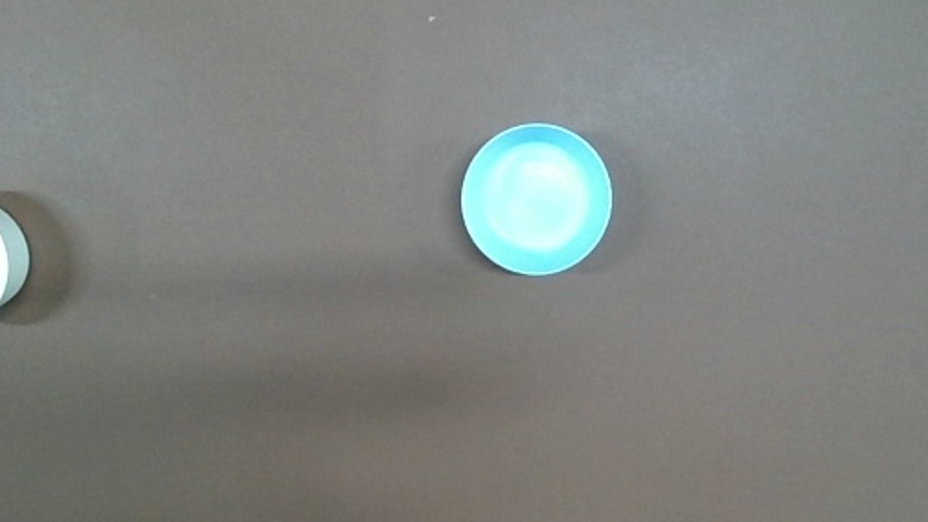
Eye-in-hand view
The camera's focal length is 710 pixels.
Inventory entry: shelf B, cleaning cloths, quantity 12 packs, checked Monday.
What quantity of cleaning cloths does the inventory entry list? 12 packs
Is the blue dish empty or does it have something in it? The blue dish looks empty.
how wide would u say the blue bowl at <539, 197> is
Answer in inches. Maybe 4.9 inches.
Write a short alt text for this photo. A round light blue dish sits on a plain grey-brown surface, with a pale rounded object partly in view at the left edge.
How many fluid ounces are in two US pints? 32 fluid ounces
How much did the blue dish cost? The photo doesn't show a price, so I can't tell what it cost.
